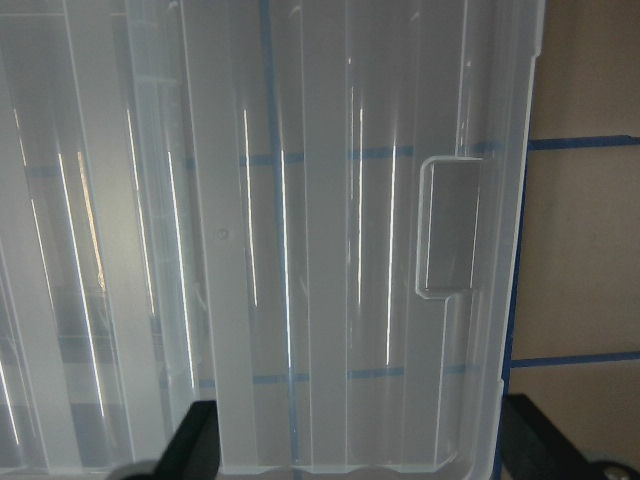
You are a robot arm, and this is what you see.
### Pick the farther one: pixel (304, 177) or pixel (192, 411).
Pixel (304, 177).

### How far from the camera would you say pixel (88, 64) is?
Approx. 0.360 m.

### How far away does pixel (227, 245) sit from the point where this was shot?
Approx. 0.398 m.

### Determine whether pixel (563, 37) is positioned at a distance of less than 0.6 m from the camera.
Yes.

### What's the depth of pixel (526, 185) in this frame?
Approx. 0.458 m.

